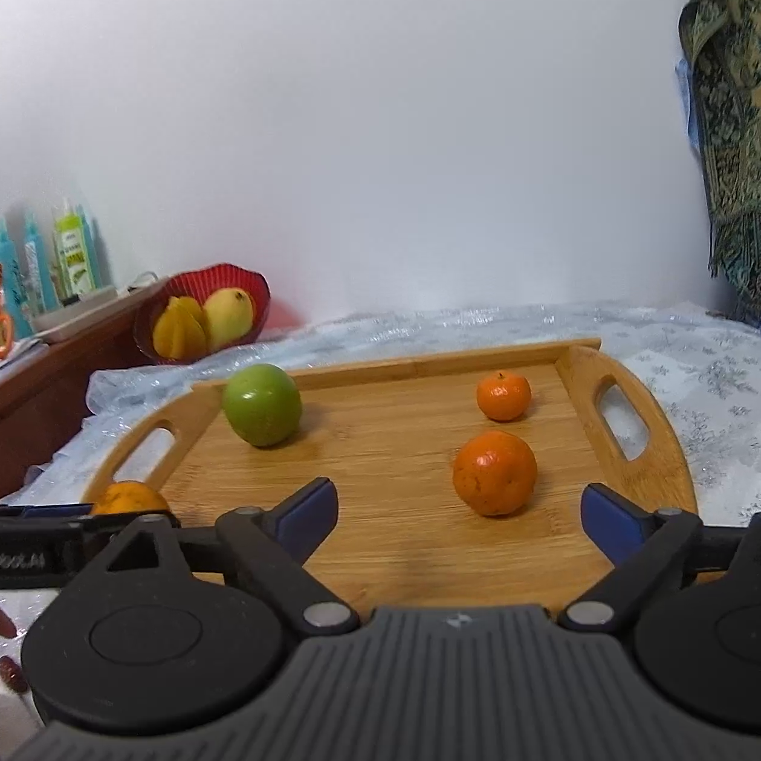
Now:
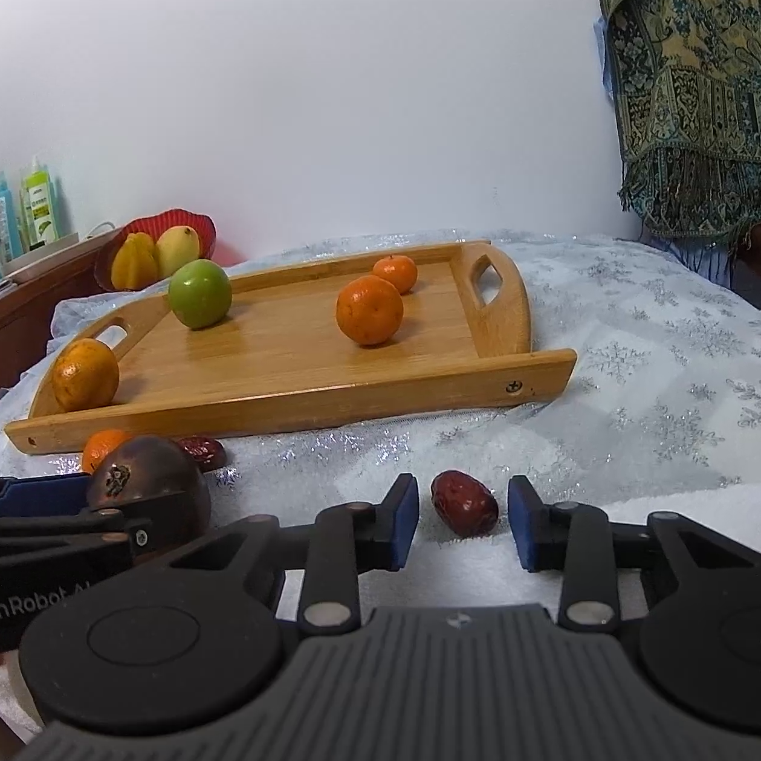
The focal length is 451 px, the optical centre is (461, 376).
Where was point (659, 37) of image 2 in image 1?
[746, 83]
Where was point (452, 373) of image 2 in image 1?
hidden
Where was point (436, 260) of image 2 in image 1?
[539, 362]
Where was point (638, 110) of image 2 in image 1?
[726, 164]
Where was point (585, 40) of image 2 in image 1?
[667, 84]
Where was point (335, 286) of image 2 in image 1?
[424, 396]
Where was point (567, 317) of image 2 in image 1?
[707, 458]
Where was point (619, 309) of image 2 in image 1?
[754, 440]
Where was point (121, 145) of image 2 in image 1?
[162, 188]
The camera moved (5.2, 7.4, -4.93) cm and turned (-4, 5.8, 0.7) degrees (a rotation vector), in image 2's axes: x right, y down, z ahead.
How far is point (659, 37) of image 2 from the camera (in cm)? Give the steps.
Match in image 1: (746, 83)
Lens distortion: too large to triangulate
Estimated depth ≈ 53.4 cm
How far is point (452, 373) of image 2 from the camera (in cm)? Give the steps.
Match in image 1: hidden, so can't triangulate
Estimated depth ≈ 20.9 cm
